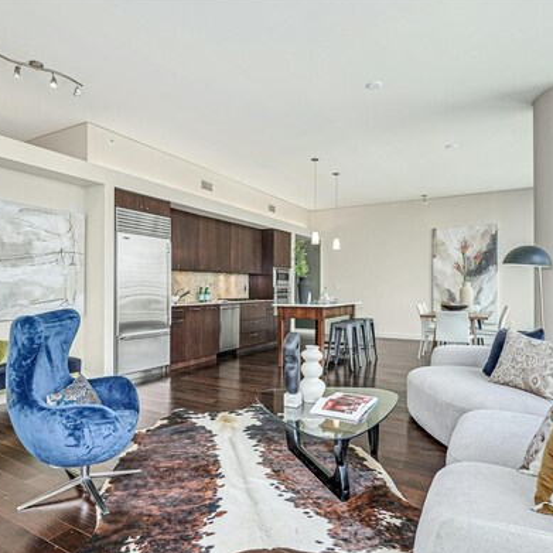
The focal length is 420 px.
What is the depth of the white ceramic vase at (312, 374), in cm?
282.8
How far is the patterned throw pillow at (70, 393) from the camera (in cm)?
248.0
